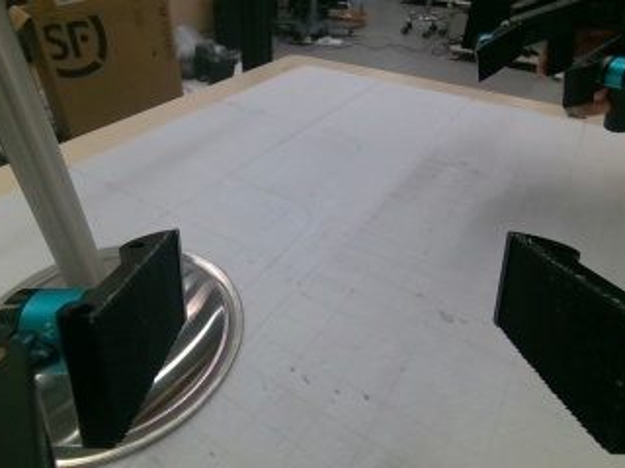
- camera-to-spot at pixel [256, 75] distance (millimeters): 664
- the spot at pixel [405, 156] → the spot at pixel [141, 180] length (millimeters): 244
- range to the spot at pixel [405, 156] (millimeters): 411
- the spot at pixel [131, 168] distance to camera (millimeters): 379
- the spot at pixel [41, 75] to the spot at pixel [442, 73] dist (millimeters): 2265
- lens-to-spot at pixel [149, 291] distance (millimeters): 82
